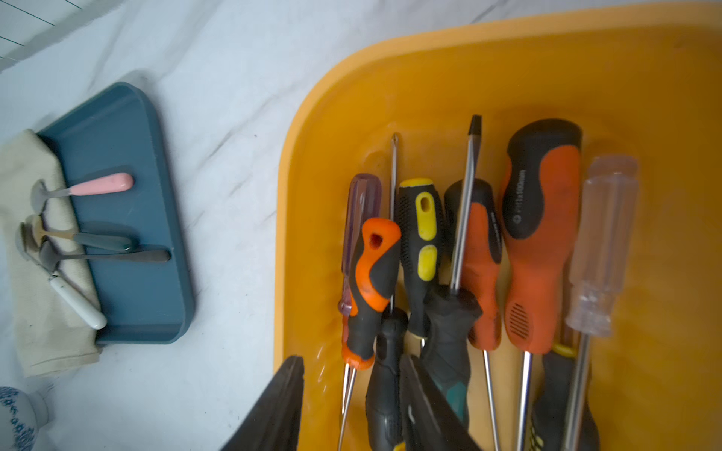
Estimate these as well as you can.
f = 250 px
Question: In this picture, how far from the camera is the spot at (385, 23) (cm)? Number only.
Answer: 15.1

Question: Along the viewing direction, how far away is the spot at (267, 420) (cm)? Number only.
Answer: 6.4

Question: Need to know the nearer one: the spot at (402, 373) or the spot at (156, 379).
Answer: spot at (402, 373)

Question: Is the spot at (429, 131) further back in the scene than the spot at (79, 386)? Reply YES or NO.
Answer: NO.

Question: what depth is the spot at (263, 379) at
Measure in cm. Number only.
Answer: 21.2

